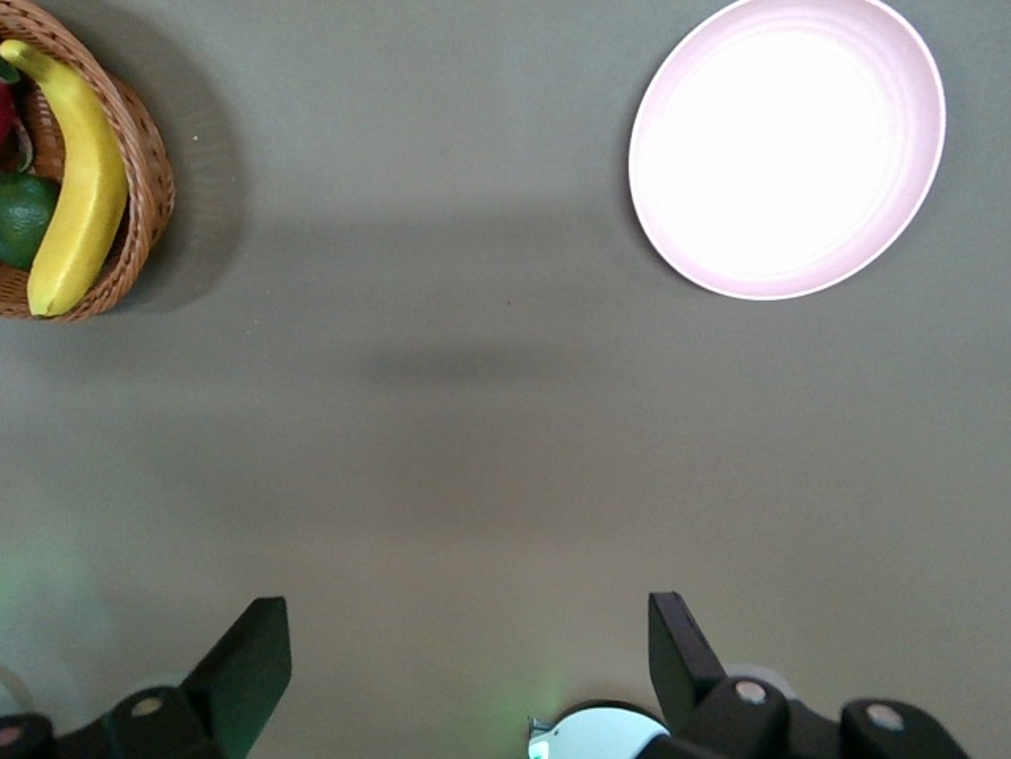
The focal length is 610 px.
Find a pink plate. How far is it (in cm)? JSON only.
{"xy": [784, 154], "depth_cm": 41.7}
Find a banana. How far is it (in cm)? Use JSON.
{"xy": [79, 237], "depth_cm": 47.2}
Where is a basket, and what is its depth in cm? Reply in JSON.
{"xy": [135, 236], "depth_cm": 46.3}
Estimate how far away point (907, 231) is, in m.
0.427
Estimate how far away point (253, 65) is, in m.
0.466
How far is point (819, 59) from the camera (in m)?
0.394
